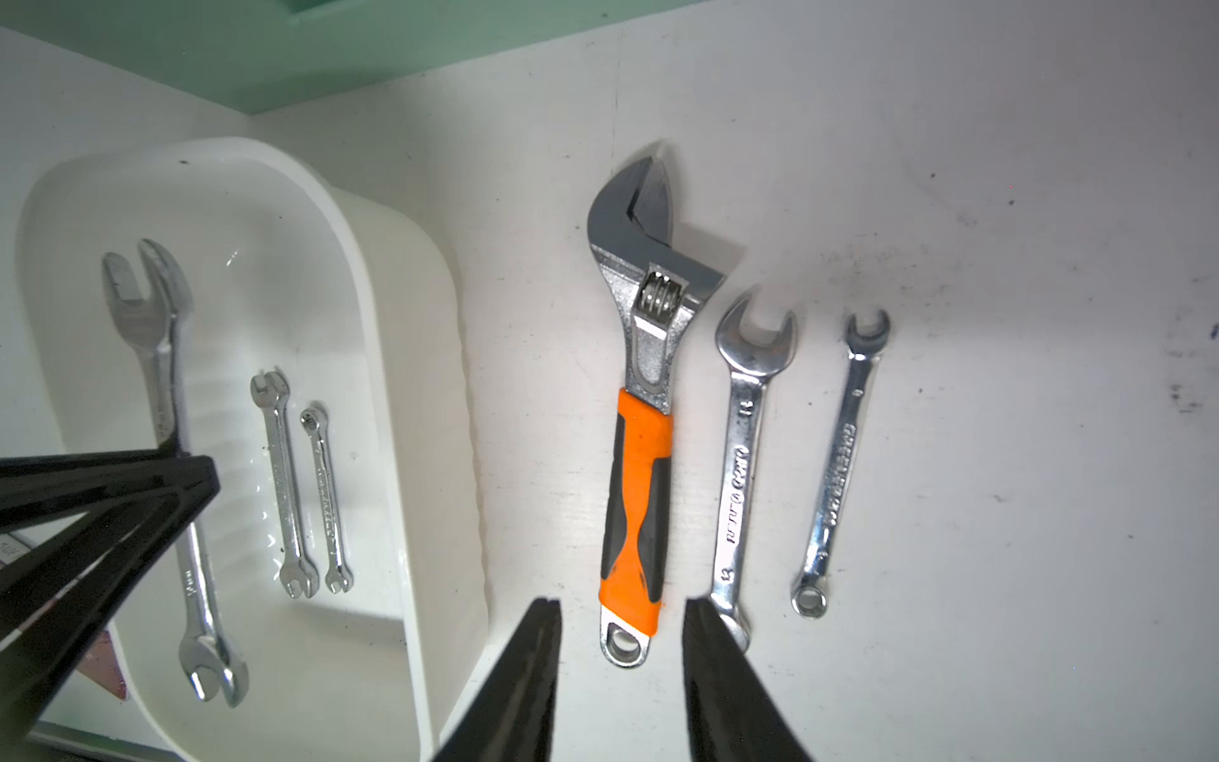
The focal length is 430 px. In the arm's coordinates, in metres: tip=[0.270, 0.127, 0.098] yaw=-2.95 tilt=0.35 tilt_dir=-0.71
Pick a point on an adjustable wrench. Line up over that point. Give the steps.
Adjustable wrench: at (636, 407)
Going straight down, the gripper lands at: (658, 475)
Error right in the image ≈ -0.009 m
Error up in the image ≈ 0.025 m
Image right, in the arm's axes = (cos(yaw), sin(yaw)) = (cos(-2.95), sin(-2.95)) = (-0.982, -0.190)
Image up, in the arm's axes = (-sin(yaw), cos(yaw)) = (0.190, -0.982)
Move = error right * image right + error up * image up = -0.009 * (-0.982, -0.190) + 0.025 * (0.190, -0.982) = (0.014, -0.023) m
Goal = tip + move = (0.270, 0.127) + (0.014, -0.023) = (0.284, 0.104) m
Length of the move = sqrt(0.014^2 + (-0.023)^2) = 0.027 m
Already lined up (within 0.02 m)? 0.027 >= 0.02, so no
